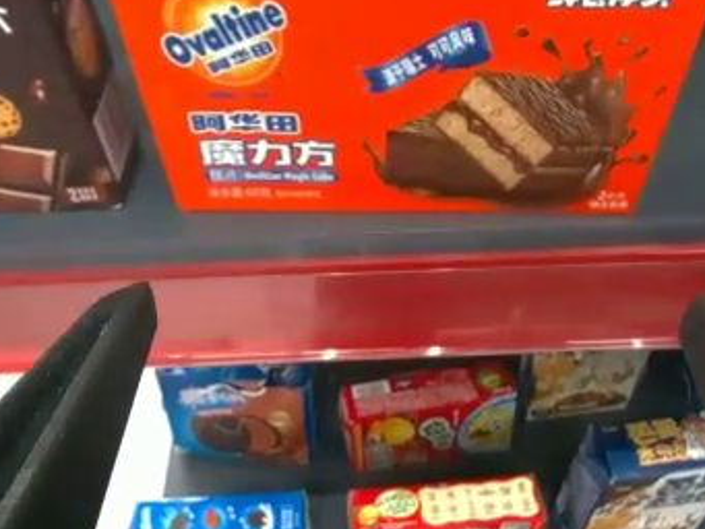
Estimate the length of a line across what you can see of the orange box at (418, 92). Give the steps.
Real size ≈ 15.4 cm
Opposite edges: (143, 92), (677, 92)
Size in the image = 677 - 143 = 534 px
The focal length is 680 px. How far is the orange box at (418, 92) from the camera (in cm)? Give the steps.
Distance from the camera = focal length * real size / size in the image = 680 * 15.4 / 534 = 19.6 cm
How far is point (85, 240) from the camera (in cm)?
22.2
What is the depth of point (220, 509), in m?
0.46
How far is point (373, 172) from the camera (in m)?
0.22
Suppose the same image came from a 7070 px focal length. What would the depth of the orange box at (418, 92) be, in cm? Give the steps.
Distance from the camera = focal length * real size / size in the image = 7070 * 15.4 / 534 = 203.9 cm
